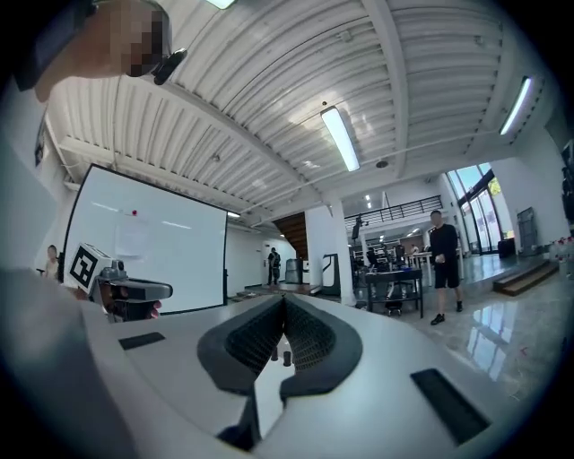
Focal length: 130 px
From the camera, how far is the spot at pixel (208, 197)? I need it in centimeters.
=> Approximately 325.0 centimeters.
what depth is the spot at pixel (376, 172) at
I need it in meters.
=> Depth: 2.546 meters.
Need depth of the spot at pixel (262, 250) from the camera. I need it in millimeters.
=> I'd say 5695 millimeters.
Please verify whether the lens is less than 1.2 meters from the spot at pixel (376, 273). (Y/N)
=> N
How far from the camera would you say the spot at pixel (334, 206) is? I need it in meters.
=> Close to 3.221 meters.
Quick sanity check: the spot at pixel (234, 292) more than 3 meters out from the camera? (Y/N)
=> Y
